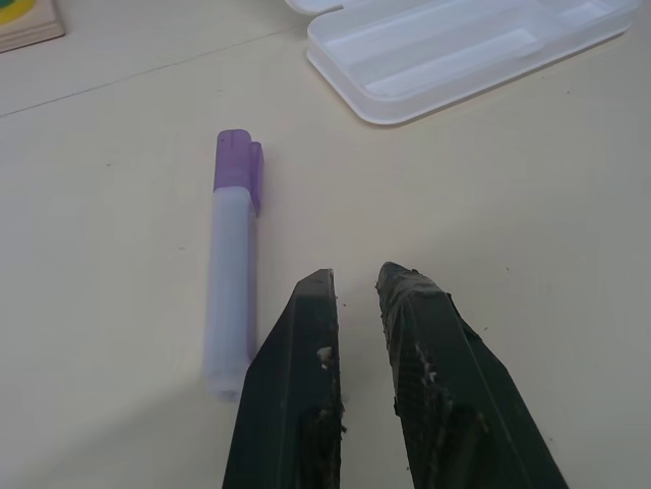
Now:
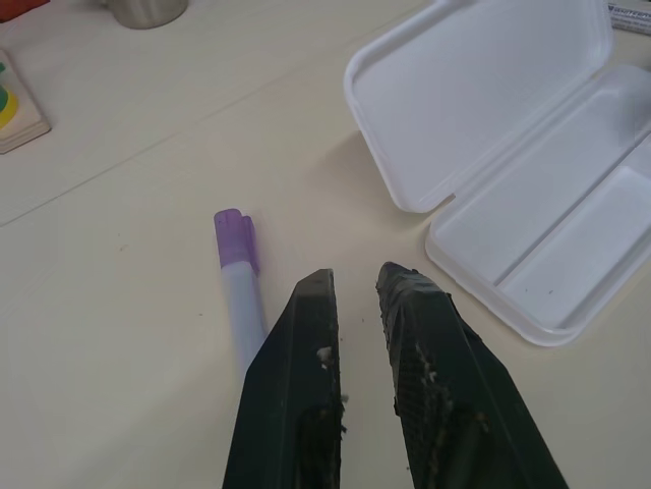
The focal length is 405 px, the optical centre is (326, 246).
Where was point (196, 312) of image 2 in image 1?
[178, 245]
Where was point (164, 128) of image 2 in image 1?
[186, 51]
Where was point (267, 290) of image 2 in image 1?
[265, 235]
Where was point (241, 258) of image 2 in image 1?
[240, 184]
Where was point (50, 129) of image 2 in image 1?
[64, 34]
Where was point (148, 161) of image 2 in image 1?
[161, 81]
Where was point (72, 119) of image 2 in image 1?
[90, 29]
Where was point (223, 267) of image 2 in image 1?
[217, 189]
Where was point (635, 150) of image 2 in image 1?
out of view
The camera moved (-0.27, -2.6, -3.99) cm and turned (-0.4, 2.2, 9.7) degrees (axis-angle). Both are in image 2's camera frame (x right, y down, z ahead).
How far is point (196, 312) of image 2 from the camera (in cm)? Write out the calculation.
Match in image 1: (178, 245)
Lens distortion: small
Corrected for the turn = (178, 245) rotated by (0.4, -2.2, -9.7) degrees = (162, 269)
Shift in y = 269 − 312 = -43 px
Pixels from centre = 269 − 246 = 23 px
Depth = (focal length × move down − pixels from centre × move ahead) / shift = (405 × (-2.6) − 23 × (-3.99)) / (-43) = (-1053 − (-91.77)) / (-43) = -961.23 / (-43) = 22.4 cm
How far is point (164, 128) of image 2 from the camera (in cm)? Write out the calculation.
Match in image 1: (186, 51)
Lens distortion: small
Corrected for the turn = (186, 51) rotated by (0.4, -2.2, -9.7) degrees = (136, 73)
Shift in y = 73 − 128 = -55 px
Pixels from centre = 73 − 246 = -173 px
Depth = (focal length × move down − pixels from centre × move ahead) / shift = (405 × (-2.6) − (-173) × (-3.99)) / (-55) = (-1053 − 690.27) / (-55) = -1743.27 / (-55) = 31.7 cm
